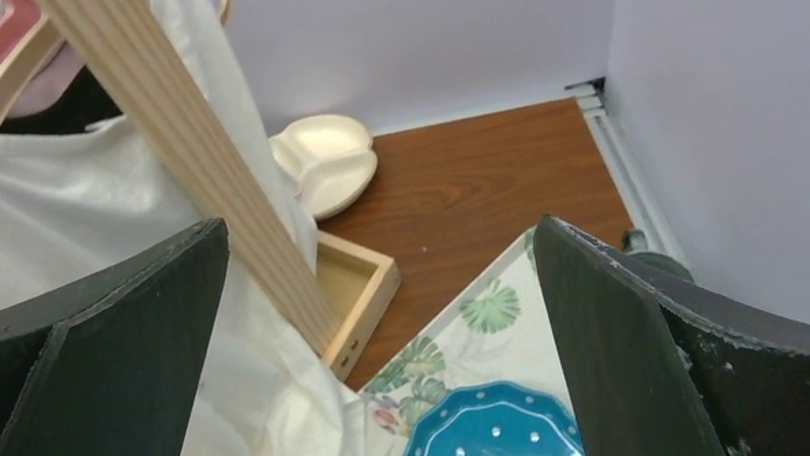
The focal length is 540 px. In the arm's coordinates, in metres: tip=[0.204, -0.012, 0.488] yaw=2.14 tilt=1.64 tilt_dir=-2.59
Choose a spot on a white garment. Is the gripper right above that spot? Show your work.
White garment: pixel (36, 210)
Where the gripper would land: below the image
Error right in the image ≈ -0.207 m
Error up in the image ≈ 0.090 m
Image right, in the arm's axes = (cos(yaw), sin(yaw)) = (cos(2.14), sin(2.14)) = (-0.539, 0.842)
Image up, in the arm's axes = (-sin(yaw), cos(yaw)) = (-0.842, -0.539)
Move = error right * image right + error up * image up = -0.207 * (-0.539, 0.842) + 0.090 * (-0.842, -0.539) = (0.036, -0.223) m
New position = tip + move = (0.204, -0.012) + (0.036, -0.223) = (0.240, -0.235) m
Length of the move = sqrt(0.036^2 + (-0.223)^2) = 0.226 m
Lined up (within 0.02 m)? 0.226 >= 0.02, so no
